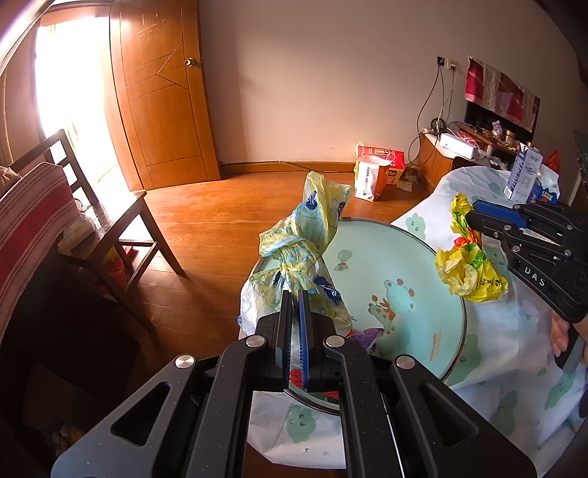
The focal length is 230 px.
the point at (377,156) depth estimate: 140.6 cm
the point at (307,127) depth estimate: 152.3 cm
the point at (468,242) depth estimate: 15.4 cm
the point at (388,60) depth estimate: 109.8 cm
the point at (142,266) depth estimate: 75.1 cm
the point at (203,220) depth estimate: 133.2 cm
